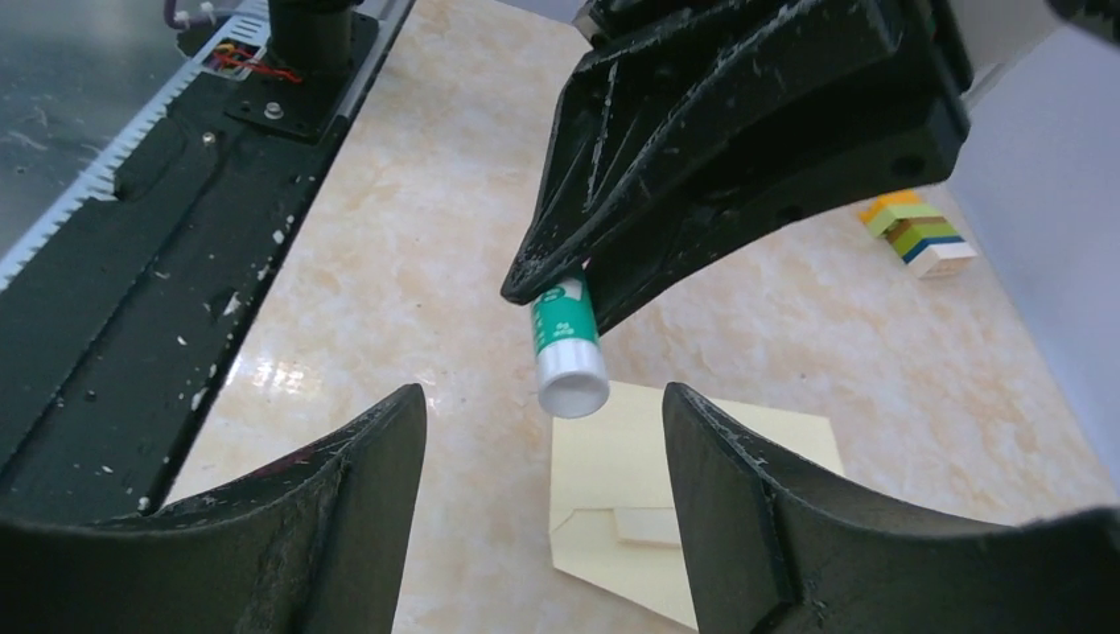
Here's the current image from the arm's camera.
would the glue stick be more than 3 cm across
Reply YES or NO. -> NO.
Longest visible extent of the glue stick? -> 3.9 cm.
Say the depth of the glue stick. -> 15.5 cm.
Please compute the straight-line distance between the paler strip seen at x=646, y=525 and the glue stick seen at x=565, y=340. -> 22.5 cm.
